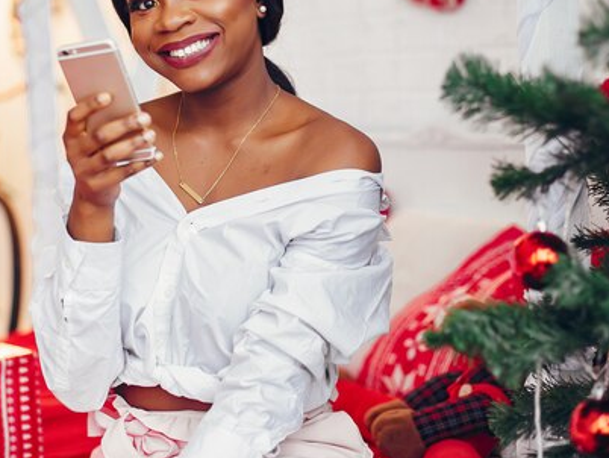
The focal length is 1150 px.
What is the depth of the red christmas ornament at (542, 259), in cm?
104.2
